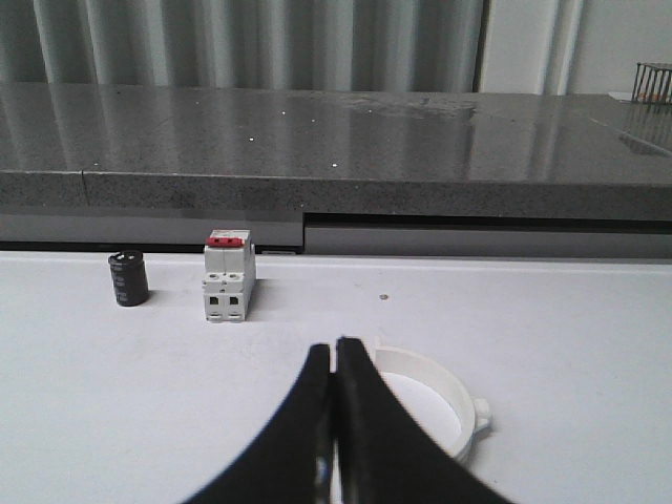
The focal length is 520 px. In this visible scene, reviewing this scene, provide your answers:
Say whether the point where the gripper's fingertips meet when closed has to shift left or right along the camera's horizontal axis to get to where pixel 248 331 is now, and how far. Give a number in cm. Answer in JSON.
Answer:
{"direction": "left", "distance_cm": 7.8}

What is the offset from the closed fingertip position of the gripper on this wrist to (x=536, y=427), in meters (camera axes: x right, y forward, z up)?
(0.138, 0.245, -0.098)

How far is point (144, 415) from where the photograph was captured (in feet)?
1.20

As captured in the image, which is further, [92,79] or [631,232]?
[92,79]

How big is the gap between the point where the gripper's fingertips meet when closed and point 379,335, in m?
0.35

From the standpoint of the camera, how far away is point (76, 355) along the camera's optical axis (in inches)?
16.80

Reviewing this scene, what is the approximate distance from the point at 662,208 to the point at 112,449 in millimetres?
570

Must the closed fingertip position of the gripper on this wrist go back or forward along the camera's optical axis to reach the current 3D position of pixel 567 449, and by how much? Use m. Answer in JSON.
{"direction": "forward", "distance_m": 0.228}

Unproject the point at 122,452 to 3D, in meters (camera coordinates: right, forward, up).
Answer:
(-0.136, 0.337, -0.137)

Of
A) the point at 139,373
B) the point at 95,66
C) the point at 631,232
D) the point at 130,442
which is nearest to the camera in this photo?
the point at 130,442

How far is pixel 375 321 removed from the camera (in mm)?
478

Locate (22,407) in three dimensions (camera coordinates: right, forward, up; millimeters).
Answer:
(-221, 372, -120)

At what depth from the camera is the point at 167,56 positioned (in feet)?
3.77

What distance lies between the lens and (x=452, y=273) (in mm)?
564

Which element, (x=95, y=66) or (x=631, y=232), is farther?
(x=95, y=66)

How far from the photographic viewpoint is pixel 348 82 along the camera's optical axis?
117.6cm

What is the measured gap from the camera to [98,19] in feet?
3.65

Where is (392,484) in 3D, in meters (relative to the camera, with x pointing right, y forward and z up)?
(0.007, 0.063, -0.030)

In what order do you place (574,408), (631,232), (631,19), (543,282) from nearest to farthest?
(574,408) → (543,282) → (631,232) → (631,19)

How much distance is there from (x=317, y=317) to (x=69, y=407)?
0.693ft

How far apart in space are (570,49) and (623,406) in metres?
0.87

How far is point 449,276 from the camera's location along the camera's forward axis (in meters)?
0.56

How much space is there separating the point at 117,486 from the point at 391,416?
11.64 inches

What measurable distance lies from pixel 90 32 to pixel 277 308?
940 millimetres

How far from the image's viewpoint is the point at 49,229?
1.999ft

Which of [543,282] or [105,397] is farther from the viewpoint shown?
[543,282]

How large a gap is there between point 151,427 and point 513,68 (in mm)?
994
